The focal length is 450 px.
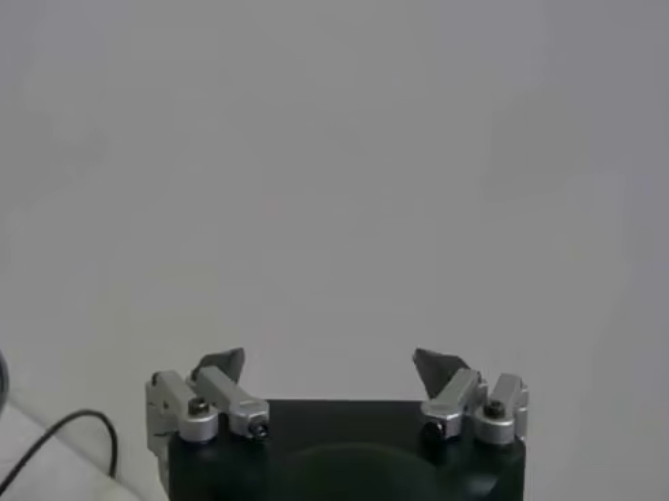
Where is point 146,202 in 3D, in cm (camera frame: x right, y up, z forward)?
(-21.3, 5.5, 49.2)

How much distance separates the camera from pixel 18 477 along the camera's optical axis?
472mm

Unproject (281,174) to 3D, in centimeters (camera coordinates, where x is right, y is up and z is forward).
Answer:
(-5.3, 7.4, 43.5)

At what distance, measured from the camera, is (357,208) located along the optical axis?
40.9cm

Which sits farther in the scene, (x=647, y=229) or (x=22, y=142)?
(x=22, y=142)

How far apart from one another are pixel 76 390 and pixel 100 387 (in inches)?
1.59

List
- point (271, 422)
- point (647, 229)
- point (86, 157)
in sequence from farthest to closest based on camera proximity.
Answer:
1. point (86, 157)
2. point (647, 229)
3. point (271, 422)

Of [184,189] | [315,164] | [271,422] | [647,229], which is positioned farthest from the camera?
[184,189]

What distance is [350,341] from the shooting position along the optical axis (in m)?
0.411

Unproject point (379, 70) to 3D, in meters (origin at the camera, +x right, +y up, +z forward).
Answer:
(0.040, 0.163, 0.406)

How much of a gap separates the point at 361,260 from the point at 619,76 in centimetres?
24.3

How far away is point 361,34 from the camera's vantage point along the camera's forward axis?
1.353 ft

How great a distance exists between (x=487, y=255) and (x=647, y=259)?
4.34 inches

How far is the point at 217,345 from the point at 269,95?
0.853 feet

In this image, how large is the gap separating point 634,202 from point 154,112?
1.523 ft

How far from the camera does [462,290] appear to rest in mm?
377

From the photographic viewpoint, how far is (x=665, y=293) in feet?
1.089

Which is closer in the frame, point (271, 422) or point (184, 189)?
point (271, 422)

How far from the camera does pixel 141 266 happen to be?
49.7cm

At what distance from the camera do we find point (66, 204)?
539mm

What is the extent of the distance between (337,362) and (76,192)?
38.3 centimetres

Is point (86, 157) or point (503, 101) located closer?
point (503, 101)

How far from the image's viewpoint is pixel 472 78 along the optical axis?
0.380 metres
